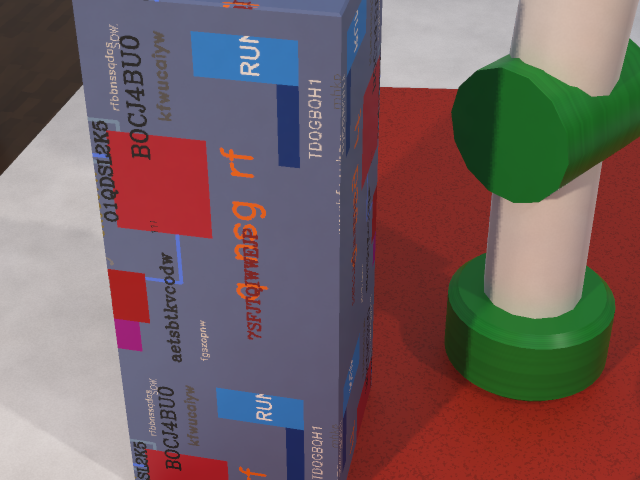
Tell me by how much the spot at pixel (572, 278) is farther from the camera than the spot at pixel (330, 37). Measure in inches. Answer in JSON.
=> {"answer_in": 5.5}
Tell me by how much the spot at pixel (422, 441) is farther from the camera than the spot at pixel (249, 198). Measure in inches. Answer in JSON.
=> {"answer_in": 4.0}
Tell me by how much the spot at pixel (435, 110) is farther from the camera than the spot at pixel (366, 354). Measure in inches. Answer in JSON.
=> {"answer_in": 8.9}
What depth would a depth sensor at the camera report for the spot at pixel (177, 342), in inches? Answer in JSON.
=> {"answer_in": 15.8}
What distance is there between the spot at pixel (330, 37) and the spot at pixel (435, 110), in inches? Answer in JSON.
=> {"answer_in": 14.5}
dist the spot at pixel (572, 278) to the spot at pixel (422, 441), in inches? Answer in JSON.
=> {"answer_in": 3.4}
